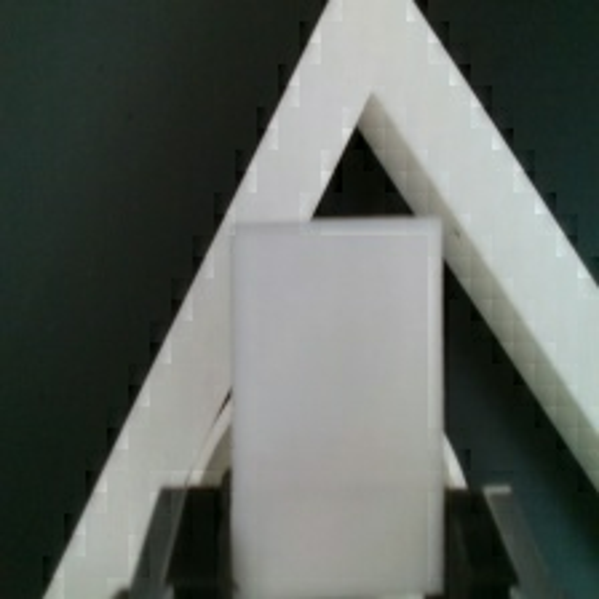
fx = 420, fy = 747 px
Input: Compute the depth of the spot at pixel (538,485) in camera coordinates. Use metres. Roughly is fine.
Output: around 0.17 m
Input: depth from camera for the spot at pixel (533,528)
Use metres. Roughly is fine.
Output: around 0.17 m
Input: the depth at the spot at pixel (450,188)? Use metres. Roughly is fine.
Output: around 0.13 m
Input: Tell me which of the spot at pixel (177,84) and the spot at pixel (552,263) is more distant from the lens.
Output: the spot at pixel (177,84)
